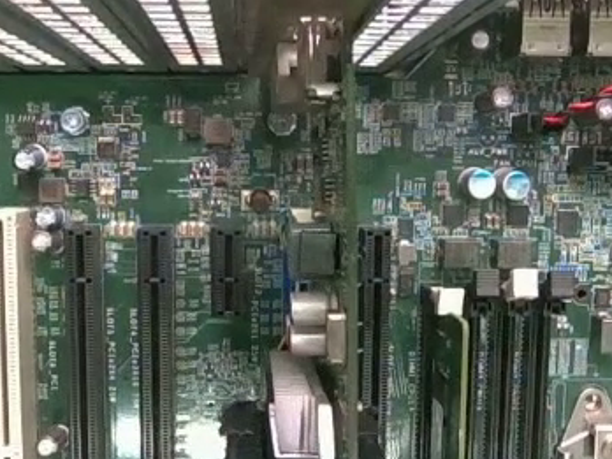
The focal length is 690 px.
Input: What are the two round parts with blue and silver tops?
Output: Capacitors
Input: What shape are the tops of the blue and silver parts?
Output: Round
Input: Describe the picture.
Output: A close view inside a computer shows a green motherboard with black expansion slots, an upright card, a memory module and many small electronic components.
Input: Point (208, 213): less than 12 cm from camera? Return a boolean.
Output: false
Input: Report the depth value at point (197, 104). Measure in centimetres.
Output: 19.3
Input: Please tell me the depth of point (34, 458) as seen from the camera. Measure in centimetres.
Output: 19.2
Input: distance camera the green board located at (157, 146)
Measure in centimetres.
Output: 19.3
